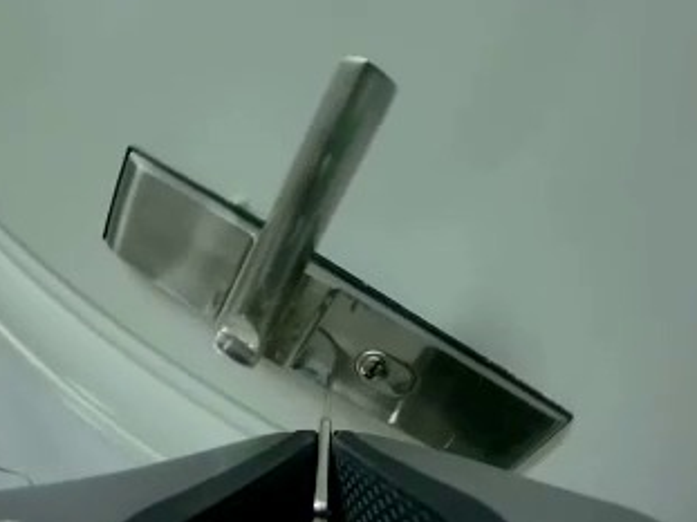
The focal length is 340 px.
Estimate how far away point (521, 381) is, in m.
0.180
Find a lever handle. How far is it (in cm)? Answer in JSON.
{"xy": [355, 106], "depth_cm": 9.7}
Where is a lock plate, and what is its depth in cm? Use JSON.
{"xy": [344, 337], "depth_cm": 18.0}
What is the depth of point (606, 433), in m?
0.181
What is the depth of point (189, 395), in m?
0.237
